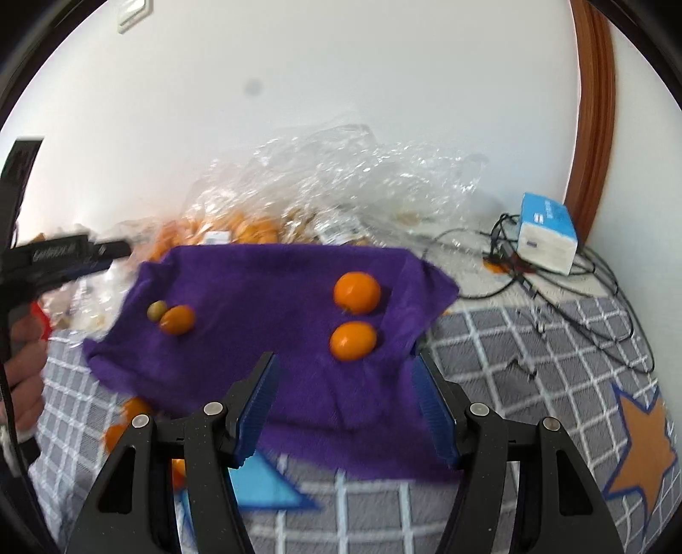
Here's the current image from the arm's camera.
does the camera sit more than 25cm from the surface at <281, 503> No
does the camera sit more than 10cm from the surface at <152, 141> Yes
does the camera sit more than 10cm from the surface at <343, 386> Yes
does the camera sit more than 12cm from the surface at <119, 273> Yes
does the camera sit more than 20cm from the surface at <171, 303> Yes
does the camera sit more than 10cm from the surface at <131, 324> Yes
